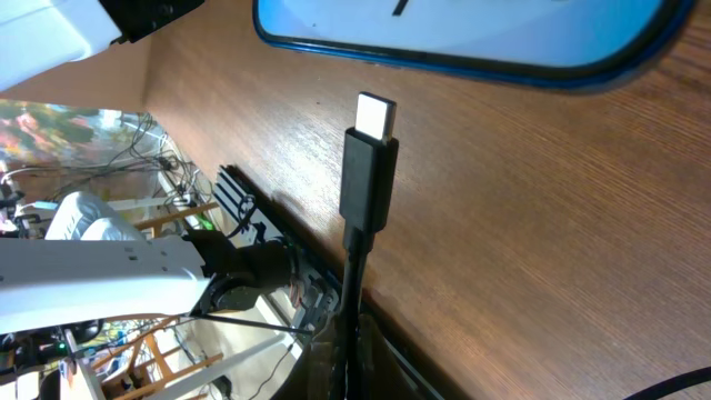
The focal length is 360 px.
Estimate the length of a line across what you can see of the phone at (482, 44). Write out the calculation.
Physical span ≈ 42.9 cm
Endpoints: (272, 44), (668, 44)
Span in the image = 668 - 272 = 396 px
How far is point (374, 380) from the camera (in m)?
0.06
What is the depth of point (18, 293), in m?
0.24
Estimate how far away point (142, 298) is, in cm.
31.5
